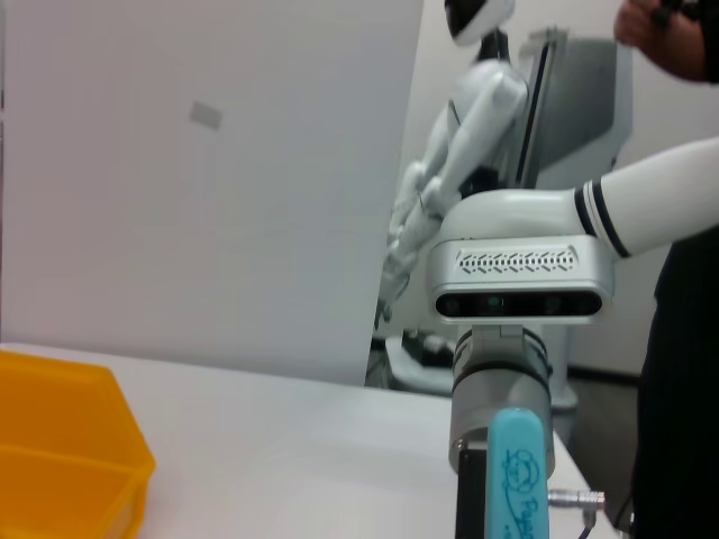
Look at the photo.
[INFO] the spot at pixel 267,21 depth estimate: 671 mm.
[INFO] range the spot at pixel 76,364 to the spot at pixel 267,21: 397 mm.
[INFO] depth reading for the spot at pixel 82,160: 695 mm.
